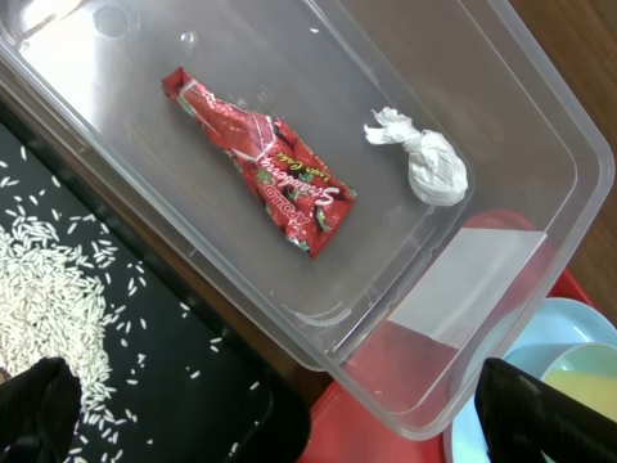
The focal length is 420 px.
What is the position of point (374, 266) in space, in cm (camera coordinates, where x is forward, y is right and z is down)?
(28.9, 4.5, 2.4)

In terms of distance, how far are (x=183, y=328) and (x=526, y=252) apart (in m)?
0.194

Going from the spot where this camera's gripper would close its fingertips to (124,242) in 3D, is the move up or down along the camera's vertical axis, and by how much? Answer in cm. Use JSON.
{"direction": "up", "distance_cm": 2.8}

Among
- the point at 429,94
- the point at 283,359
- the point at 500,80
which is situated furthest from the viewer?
the point at 429,94

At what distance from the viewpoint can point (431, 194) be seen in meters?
0.281

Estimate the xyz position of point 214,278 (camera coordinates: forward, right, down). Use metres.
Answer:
(0.248, -0.057, 0.028)

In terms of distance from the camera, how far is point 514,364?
0.315 metres

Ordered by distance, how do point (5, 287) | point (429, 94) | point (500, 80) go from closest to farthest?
point (5, 287) → point (500, 80) → point (429, 94)

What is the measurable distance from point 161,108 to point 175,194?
52 mm

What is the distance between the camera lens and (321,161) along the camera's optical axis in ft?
0.910

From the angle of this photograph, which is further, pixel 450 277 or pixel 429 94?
pixel 429 94

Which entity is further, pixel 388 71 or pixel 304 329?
pixel 388 71

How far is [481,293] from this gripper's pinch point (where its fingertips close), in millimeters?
163

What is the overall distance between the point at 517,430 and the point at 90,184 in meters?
0.213

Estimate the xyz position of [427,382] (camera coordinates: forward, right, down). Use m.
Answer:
(0.201, 0.056, 0.071)

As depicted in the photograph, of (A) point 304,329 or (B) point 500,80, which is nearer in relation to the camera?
(B) point 500,80

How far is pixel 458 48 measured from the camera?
0.784 feet

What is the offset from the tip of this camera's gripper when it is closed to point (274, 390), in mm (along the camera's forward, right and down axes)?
(161, -13, 64)

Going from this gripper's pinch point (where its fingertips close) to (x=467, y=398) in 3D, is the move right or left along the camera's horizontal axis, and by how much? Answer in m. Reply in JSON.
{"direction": "right", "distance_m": 0.077}

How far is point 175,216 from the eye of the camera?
153 millimetres

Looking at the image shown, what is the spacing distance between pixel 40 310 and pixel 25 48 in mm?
144

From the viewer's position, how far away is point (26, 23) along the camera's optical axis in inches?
8.58

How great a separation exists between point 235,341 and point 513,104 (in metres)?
0.209

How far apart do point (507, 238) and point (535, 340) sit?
0.141 metres

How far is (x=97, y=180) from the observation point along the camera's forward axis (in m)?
0.227

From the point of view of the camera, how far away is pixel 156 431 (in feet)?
0.766

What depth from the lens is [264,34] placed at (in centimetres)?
26.7
